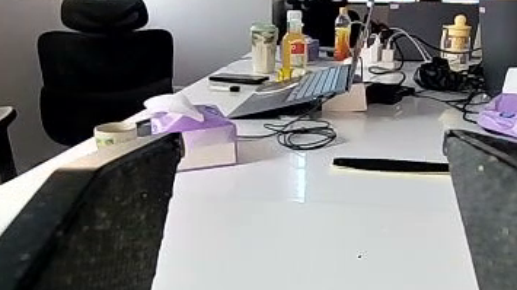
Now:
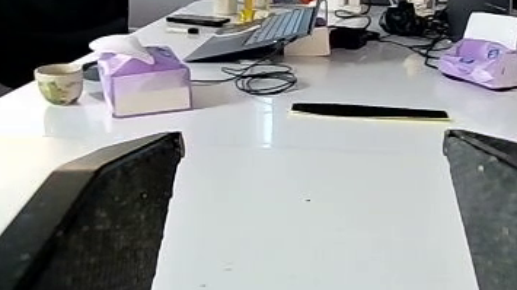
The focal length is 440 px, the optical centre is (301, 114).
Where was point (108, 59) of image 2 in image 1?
[161, 117]
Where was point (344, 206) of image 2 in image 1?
[393, 263]
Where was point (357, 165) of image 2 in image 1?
[403, 221]
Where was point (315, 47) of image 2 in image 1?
[351, 103]
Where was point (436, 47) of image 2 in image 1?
[473, 101]
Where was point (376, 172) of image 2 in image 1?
[423, 228]
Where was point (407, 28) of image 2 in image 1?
[442, 83]
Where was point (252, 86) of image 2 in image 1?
[293, 141]
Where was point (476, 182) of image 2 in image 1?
on the gripper
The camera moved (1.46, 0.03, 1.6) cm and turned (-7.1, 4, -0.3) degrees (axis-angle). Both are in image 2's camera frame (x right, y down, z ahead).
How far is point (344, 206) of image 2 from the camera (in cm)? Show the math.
Match in image 1: (393, 263)
Lens distortion: small
Corrected for the turn = (393, 263) rotated by (7.1, -4, 0.3) degrees = (358, 203)
Parallax in x = 358 - 344 = 14 px
Pixels from centre = 358 - 301 = 57 px
Depth = (focal length × move right - pixels from centre × move ahead) / parallax = (440 × 1.46 - 57 × 1.6) / 14 = (642.4 - 91.2) / 14 = 551.2 / 14 = 39.4 cm
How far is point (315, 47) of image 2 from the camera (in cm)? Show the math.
Match in image 1: (351, 103)
Lens distortion: small
Corrected for the turn = (351, 103) rotated by (7.1, -4, 0.3) degrees = (321, 48)
Parallax in x = 321 - 315 = 6 px, too small to triangulate
Estimated depth ≈ 87.2 cm
